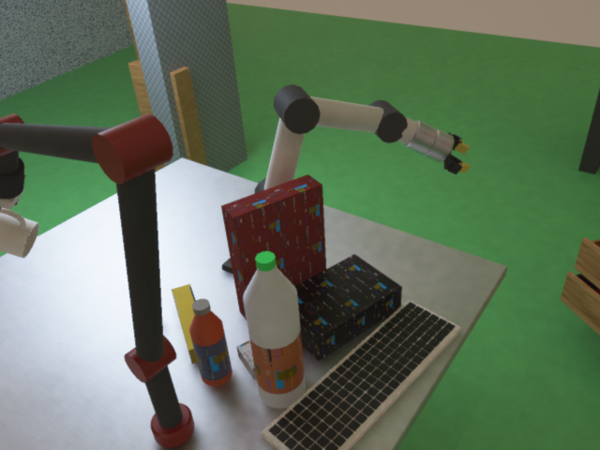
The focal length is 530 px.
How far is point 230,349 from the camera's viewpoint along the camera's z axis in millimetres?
1090

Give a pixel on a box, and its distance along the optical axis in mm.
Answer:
[277,231], 1056 mm

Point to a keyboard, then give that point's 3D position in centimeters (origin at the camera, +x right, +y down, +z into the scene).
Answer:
(363, 382), at (11.6, 29.0, 97.6)

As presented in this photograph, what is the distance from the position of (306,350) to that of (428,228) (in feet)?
4.90

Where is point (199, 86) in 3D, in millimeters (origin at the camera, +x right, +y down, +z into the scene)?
(-494, -679, 2640)

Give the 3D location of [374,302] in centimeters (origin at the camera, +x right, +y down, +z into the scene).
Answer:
(15.2, 15.8, 108.2)

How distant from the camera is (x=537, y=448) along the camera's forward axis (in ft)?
4.95

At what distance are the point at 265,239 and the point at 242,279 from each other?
0.10 metres

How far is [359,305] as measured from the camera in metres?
1.08

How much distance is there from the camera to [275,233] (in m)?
1.05

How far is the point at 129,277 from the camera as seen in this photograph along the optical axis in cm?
67.2

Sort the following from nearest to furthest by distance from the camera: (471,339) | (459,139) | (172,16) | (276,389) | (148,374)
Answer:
1. (148,374)
2. (276,389)
3. (459,139)
4. (471,339)
5. (172,16)

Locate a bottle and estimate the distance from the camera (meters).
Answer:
(275, 334), 0.857 meters

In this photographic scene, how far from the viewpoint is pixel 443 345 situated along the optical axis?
104.1cm

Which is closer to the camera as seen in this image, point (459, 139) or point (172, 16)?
point (459, 139)

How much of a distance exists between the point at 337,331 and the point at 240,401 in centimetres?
22.5

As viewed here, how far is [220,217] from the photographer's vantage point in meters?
1.50

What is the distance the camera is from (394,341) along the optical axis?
1.05 metres

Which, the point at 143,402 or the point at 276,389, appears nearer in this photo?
the point at 276,389

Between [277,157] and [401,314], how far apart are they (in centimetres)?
42.0
